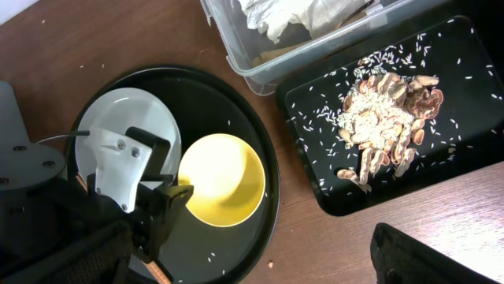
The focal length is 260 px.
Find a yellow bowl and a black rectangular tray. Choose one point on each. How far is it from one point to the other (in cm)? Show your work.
Yellow bowl: at (221, 166), depth ≈ 36.8 cm
Black rectangular tray: at (310, 91), depth ≈ 35.5 cm
Difference in the image plane ≈ 16.3 cm
Depth difference = 36.8 - 35.5 = 1.3 cm
Straight-line distance = √(difference in the image plane² + depth difference²) = √(16.3² + 1.3²) = 16.4 cm
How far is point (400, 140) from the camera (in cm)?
32.7
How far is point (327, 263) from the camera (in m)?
0.35
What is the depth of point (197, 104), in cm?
39.0
